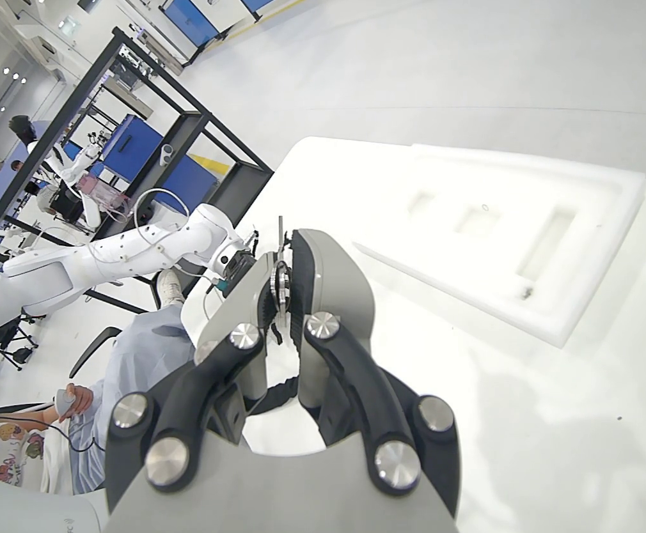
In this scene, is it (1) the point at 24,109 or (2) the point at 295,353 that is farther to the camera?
(1) the point at 24,109

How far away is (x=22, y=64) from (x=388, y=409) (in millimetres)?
7262

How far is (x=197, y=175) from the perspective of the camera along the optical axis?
89.15 inches

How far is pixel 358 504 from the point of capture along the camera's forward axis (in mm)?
57

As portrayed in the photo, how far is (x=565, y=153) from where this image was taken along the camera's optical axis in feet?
3.341

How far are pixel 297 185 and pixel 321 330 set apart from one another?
2.304 ft

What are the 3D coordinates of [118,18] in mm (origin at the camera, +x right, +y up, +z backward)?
(-3477, 4235, -4506)

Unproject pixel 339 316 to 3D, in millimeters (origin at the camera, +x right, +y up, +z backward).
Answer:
(4, -16, -97)

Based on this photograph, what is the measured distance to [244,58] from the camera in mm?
3462

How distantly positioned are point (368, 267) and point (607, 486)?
14.72 inches

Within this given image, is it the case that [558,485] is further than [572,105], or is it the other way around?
[572,105]

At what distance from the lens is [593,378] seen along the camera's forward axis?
320mm

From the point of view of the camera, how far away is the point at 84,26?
4348 mm

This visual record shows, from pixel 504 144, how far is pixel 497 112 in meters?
0.181

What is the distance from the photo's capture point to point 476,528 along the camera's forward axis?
1.039ft

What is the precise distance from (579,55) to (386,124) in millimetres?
799

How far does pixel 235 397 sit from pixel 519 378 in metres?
0.377

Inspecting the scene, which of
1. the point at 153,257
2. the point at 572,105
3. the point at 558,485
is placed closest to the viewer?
the point at 558,485

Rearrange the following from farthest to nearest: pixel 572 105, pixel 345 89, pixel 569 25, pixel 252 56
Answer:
pixel 252 56 → pixel 345 89 → pixel 569 25 → pixel 572 105

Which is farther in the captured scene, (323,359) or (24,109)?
(24,109)

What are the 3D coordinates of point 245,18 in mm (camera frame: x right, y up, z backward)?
(-1114, 3601, -4077)

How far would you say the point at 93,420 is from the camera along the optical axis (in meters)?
0.763

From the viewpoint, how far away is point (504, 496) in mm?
317
